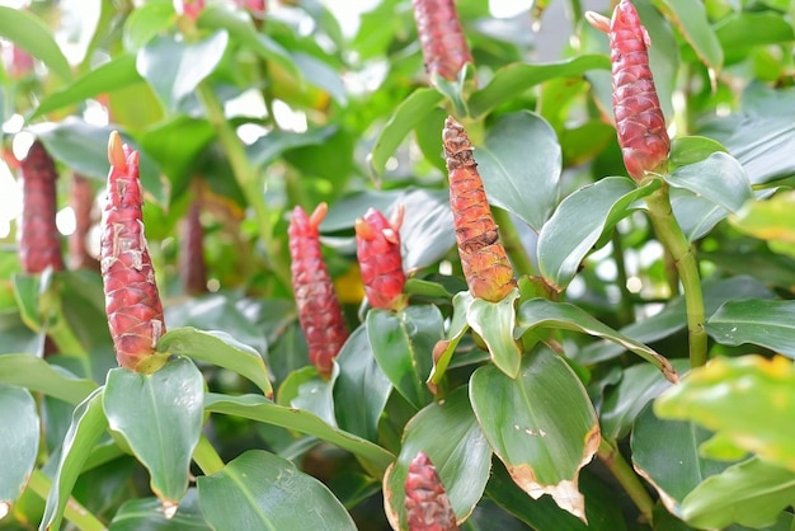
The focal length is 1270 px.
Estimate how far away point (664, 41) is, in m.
0.832
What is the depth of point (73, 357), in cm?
92.7
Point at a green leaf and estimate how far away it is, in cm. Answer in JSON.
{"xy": [296, 423], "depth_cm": 67.9}
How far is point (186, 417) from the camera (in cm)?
62.8
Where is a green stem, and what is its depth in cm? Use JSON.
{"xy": [683, 269], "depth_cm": 69.2}
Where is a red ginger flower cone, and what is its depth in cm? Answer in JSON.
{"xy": [128, 266], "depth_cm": 66.4}
